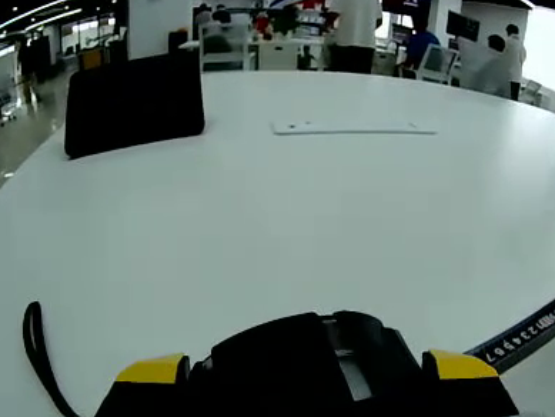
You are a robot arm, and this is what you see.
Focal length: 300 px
**How far back from the lens is the surface at (x=497, y=252)?**
22.7 cm

**Report the depth value at the surface at (x=120, y=246).**
23.6 cm

**Would you say the black tape measure case @ (x=301, y=406) or the surface at (x=244, y=133) is farther from the camera?**
the surface at (x=244, y=133)

